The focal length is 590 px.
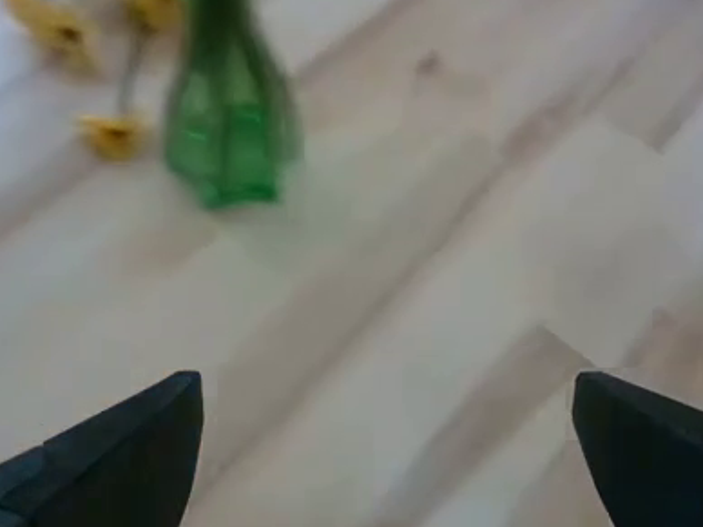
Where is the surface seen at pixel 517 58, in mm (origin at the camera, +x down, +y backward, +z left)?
(-117, -343, -94)

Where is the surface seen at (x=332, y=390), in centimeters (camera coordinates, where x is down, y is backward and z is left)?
(5.4, -24.8, 0.8)

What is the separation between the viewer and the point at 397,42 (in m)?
0.34

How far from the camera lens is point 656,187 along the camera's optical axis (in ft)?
1.03

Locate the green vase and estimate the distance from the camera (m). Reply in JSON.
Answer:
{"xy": [229, 114], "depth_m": 0.241}

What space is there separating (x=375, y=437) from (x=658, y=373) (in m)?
0.14

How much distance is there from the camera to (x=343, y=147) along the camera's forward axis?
11.89 inches

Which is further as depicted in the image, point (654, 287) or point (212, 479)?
point (654, 287)

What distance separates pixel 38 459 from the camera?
68 millimetres

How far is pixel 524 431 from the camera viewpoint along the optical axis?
250 millimetres

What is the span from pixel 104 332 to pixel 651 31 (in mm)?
355

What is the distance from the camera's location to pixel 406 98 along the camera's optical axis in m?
0.32

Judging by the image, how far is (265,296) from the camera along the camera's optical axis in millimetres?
262

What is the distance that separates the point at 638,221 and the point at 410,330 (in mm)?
137

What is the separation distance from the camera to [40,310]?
0.25 m

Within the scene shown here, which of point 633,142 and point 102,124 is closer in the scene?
point 102,124

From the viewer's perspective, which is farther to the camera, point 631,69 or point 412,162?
point 631,69

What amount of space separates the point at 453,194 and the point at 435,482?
13.9 cm
